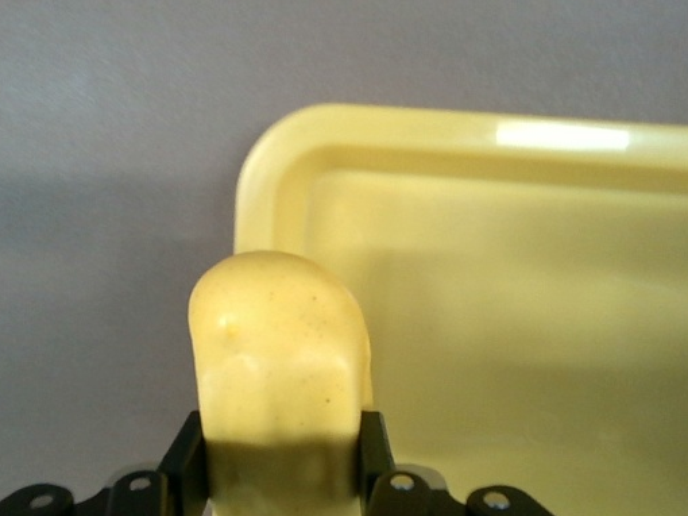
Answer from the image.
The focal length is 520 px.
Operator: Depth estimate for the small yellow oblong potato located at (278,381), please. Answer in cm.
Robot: Maybe 13.7 cm.
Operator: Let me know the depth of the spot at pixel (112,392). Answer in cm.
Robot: Close to 24.4 cm.
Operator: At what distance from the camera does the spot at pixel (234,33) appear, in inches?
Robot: I'd estimate 8.4 in.
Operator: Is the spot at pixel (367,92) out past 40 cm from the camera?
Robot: no
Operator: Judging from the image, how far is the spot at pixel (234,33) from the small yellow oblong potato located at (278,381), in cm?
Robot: roughly 14.9 cm
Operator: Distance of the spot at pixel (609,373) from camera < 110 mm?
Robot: no
